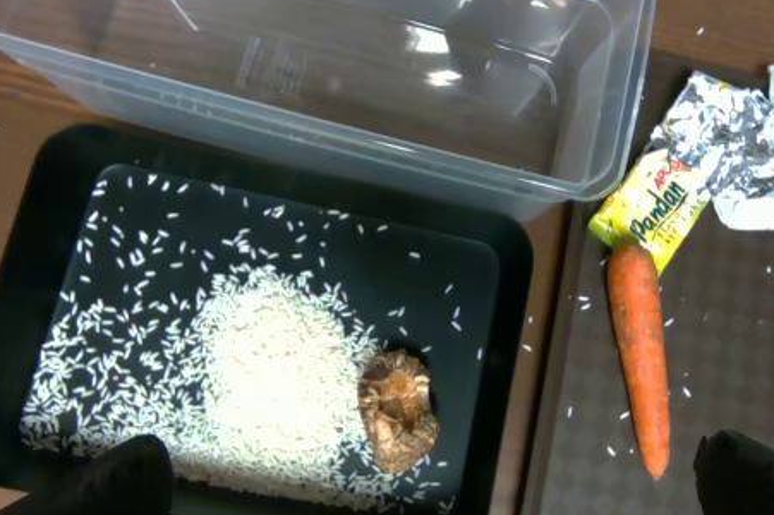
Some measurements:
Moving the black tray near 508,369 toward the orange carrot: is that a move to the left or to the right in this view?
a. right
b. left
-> a.
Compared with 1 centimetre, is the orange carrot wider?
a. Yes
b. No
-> a.
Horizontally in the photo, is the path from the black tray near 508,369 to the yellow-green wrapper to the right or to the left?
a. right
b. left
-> a.
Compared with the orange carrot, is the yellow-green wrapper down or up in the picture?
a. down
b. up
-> b.
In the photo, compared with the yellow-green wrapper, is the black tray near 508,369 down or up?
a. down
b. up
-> a.
